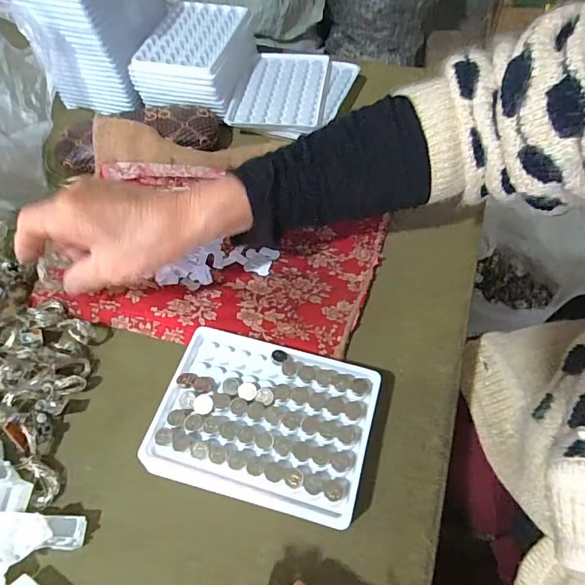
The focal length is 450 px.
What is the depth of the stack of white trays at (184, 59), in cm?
48.5
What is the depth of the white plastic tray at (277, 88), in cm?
48.3
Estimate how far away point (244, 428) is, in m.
0.273
